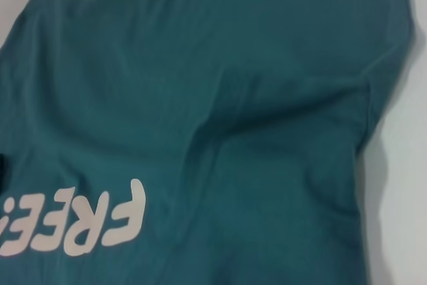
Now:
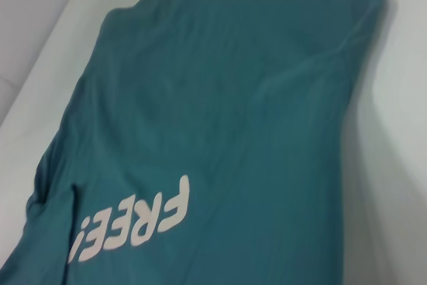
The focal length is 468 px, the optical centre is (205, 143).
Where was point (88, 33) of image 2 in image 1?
[14, 3]
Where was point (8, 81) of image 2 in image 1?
out of view
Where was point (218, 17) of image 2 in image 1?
[208, 54]
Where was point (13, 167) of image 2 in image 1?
out of view
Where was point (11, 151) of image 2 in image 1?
out of view
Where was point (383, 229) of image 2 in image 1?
out of view
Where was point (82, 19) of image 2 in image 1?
out of view
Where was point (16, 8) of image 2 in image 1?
out of view
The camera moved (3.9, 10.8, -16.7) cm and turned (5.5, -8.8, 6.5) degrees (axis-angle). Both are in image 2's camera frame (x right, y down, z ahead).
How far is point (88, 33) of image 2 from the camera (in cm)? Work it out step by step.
Match in image 1: (14, 3)
Lens distortion: small
Without the rotation = (14, 3) rotated by (-5.5, 8.8, -6.5) degrees = (86, 73)
Shift in y = 73 − 33 = 40 px
Pixels from centre = 73 − 143 = -70 px
Depth = (focal length × move down − pixels from centre × move ahead) / shift = (468 × 10.8 − (-70) × (-16.7)) / 40 = (5054.4 − 1169) / 40 = 3885.4 / 40 = 97.1 cm
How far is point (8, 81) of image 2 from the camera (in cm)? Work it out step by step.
Match in image 1: out of view, so can't triangulate
Estimated depth ≈ 113.3 cm
